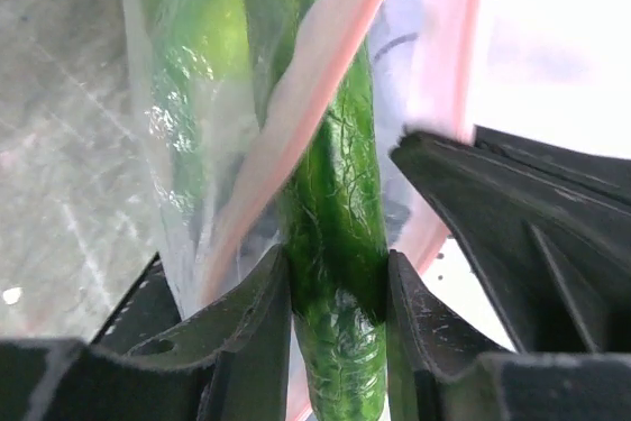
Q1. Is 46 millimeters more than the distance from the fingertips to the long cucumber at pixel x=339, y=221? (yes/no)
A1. Yes.

